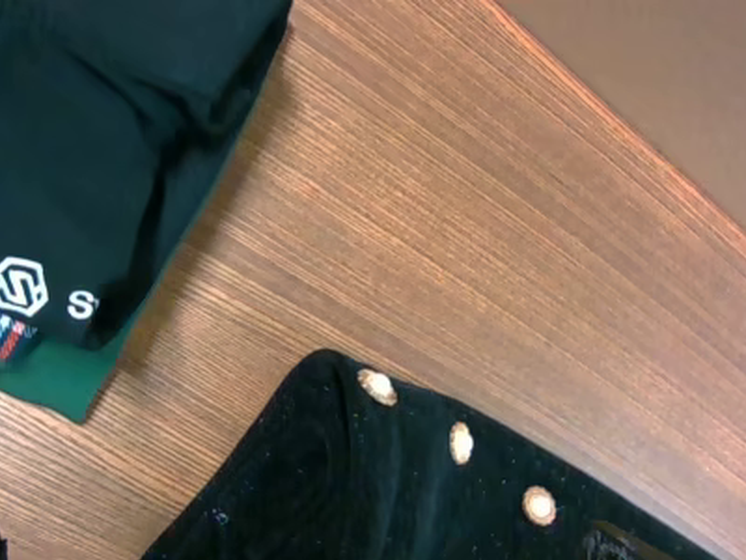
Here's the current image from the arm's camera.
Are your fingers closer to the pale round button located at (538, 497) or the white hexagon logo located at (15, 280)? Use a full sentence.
For the pale round button located at (538, 497) versus the white hexagon logo located at (15, 280), the item nearer the tool tip is the white hexagon logo.
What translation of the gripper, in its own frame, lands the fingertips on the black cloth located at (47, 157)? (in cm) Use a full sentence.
To bring the fingertips to the black cloth located at (47, 157), the gripper must move 9 cm left, 3 cm up and 15 cm forward.
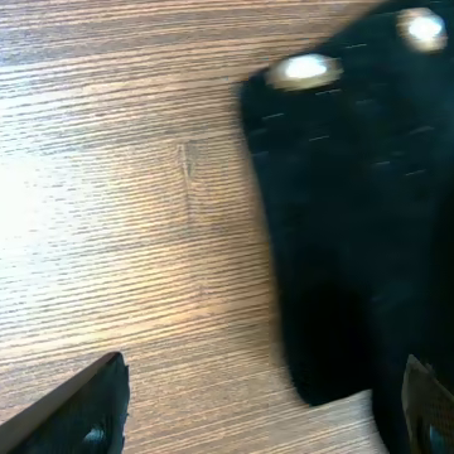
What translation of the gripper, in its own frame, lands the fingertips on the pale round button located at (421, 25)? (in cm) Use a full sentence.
To bring the fingertips to the pale round button located at (421, 25), the gripper must move 9 cm right, 7 cm up and 19 cm forward.
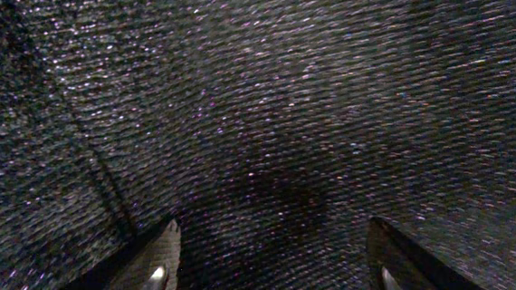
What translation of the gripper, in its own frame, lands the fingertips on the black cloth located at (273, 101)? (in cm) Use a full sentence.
To bring the fingertips to the black cloth located at (273, 101), the gripper must move 0 cm right, 3 cm up and 4 cm forward.
